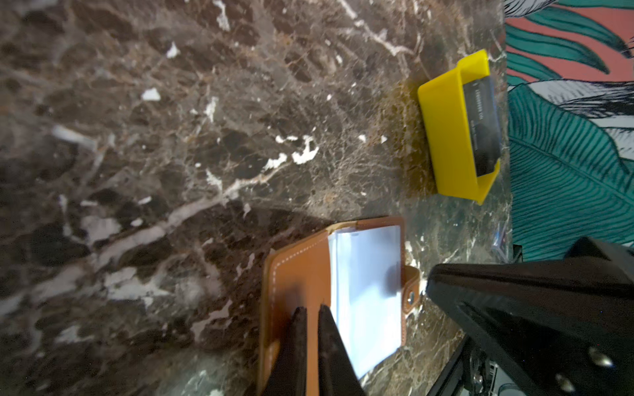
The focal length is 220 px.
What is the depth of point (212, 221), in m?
0.10
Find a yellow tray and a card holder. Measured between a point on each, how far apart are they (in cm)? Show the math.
Yellow tray: pixel (441, 96), depth ≈ 20.6 cm
Card holder: pixel (296, 274), depth ≈ 11.2 cm
Offset in the image plane ≈ 17.7 cm
Depth offset = 20.6 - 11.2 = 9.4 cm
Total distance = √(offset in the image plane² + depth offset²) = √(17.7² + 9.4²) = 20.0 cm
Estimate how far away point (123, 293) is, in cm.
8.5
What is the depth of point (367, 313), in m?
0.17
